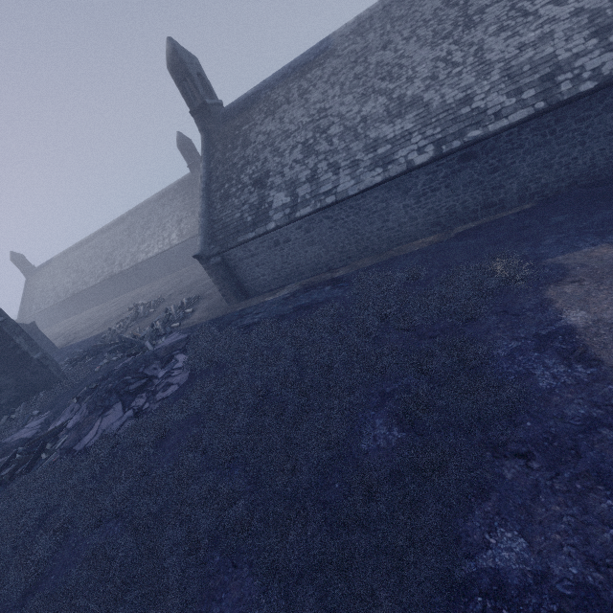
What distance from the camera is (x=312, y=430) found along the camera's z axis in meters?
6.22

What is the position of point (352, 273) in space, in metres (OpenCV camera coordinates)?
(1.98, -1.41, 13.06)

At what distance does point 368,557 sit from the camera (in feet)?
13.2

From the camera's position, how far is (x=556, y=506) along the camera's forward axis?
154 inches

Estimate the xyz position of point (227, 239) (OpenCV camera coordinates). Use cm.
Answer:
(-396, -333, 1534)

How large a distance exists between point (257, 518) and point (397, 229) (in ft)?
36.9

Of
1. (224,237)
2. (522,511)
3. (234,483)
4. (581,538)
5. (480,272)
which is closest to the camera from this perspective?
(581,538)

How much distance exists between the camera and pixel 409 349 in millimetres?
7258

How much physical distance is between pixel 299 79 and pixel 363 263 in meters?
10.1

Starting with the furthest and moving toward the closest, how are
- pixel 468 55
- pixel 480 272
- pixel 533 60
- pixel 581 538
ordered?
pixel 468 55 → pixel 533 60 → pixel 480 272 → pixel 581 538

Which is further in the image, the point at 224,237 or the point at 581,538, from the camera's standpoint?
the point at 224,237

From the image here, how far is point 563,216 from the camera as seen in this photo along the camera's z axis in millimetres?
9430

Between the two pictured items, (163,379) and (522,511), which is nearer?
(522,511)

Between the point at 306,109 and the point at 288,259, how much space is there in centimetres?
715

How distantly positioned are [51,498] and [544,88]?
64.5 ft

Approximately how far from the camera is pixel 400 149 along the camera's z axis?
462 inches

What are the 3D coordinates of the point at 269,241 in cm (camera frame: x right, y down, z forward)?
(-176, -309, 1466)

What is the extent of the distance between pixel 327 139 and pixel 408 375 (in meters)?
11.3

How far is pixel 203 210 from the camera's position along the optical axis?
54.0 ft

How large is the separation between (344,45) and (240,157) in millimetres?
7116

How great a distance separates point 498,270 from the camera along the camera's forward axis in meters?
7.95

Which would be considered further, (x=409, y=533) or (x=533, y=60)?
(x=533, y=60)

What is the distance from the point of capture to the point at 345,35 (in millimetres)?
14633
